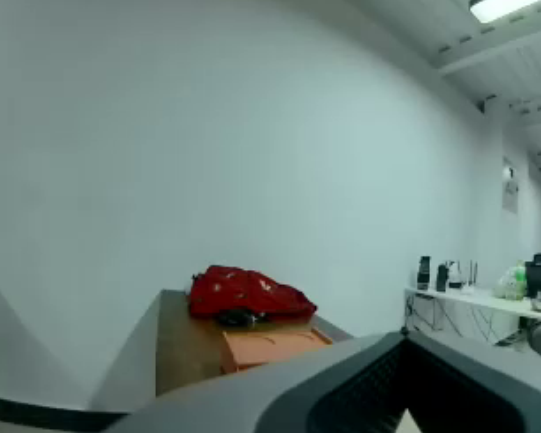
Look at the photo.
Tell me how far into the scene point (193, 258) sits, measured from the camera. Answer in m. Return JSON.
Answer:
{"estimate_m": 1.323}
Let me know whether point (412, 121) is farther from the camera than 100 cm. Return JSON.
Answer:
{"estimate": true}
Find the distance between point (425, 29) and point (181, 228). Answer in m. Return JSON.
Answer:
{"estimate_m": 2.332}
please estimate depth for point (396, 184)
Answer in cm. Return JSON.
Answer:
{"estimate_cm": 172.8}
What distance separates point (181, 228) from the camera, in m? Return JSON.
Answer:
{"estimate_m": 1.309}
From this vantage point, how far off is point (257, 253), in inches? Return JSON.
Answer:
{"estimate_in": 55.9}
